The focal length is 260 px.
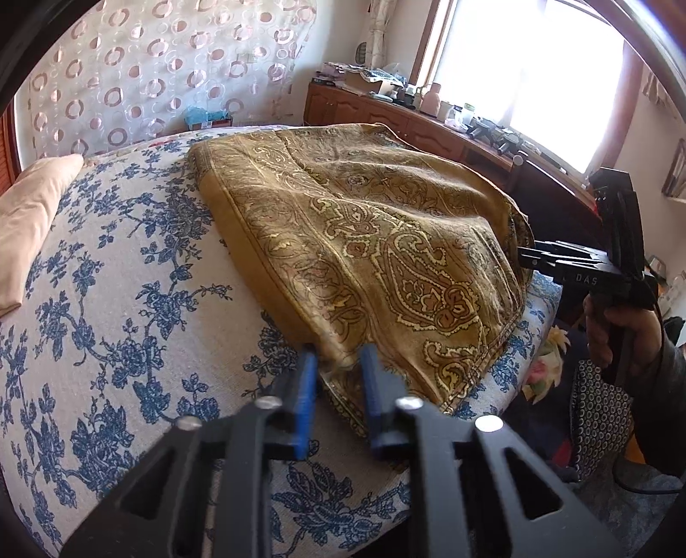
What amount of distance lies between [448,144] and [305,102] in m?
1.354

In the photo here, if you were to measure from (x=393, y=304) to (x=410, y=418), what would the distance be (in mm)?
71

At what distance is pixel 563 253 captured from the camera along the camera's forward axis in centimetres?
22.0

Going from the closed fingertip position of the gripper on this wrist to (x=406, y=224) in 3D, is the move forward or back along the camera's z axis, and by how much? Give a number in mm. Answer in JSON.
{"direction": "forward", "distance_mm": 35}

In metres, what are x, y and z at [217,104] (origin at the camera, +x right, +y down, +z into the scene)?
(-0.893, -1.305, 1.416)

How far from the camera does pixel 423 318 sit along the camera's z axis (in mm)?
133

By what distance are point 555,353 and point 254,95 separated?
222.9 centimetres

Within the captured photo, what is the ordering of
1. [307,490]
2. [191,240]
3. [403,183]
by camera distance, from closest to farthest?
[307,490] < [191,240] < [403,183]

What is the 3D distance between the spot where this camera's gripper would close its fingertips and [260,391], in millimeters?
44

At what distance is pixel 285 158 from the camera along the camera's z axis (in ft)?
0.832

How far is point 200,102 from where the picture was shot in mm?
1332

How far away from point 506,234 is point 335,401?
0.232 metres

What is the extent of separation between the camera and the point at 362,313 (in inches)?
5.04

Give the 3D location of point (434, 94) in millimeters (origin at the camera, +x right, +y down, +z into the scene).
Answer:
(575, -1168, 1233)

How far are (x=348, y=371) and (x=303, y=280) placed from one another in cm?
5.2

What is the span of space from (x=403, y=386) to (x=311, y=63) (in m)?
2.332

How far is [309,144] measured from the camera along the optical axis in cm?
28.9

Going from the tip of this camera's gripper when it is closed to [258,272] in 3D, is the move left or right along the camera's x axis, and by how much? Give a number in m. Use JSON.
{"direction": "left", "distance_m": 0.046}

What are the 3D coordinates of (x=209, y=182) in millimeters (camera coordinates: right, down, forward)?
(-117, -91, 201)

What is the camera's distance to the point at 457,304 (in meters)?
0.142

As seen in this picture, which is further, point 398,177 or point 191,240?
point 398,177

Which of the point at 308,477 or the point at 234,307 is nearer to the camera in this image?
the point at 308,477

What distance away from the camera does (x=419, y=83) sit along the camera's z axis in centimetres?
141.6

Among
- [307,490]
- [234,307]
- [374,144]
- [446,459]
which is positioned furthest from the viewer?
[374,144]

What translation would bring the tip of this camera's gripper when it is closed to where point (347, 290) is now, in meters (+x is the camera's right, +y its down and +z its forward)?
(0.004, -0.032, 0.003)

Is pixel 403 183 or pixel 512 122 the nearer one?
pixel 403 183

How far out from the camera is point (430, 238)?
161mm
